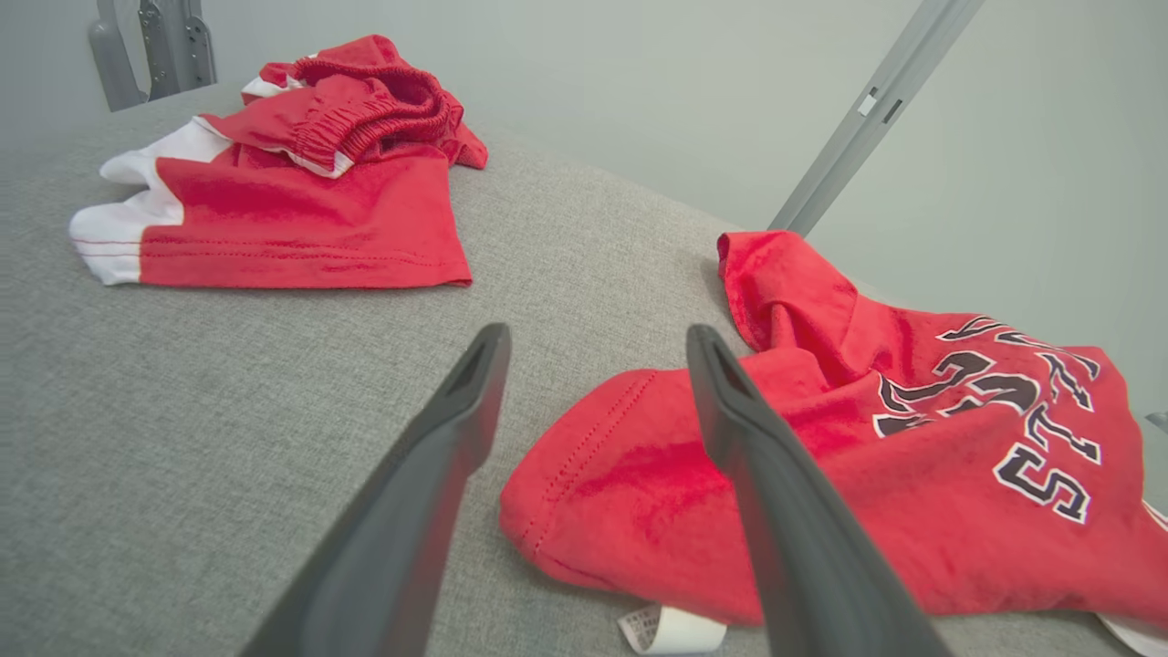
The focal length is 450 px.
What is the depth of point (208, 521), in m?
0.127
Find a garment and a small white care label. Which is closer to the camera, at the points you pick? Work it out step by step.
Garment: pixel (294, 199), depth ≈ 20.3 cm
Small white care label: pixel (662, 630), depth ≈ 13.9 cm
Depths: 13.9 < 20.3
Answer: small white care label
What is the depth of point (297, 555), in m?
0.129
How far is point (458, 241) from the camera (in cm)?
23.3
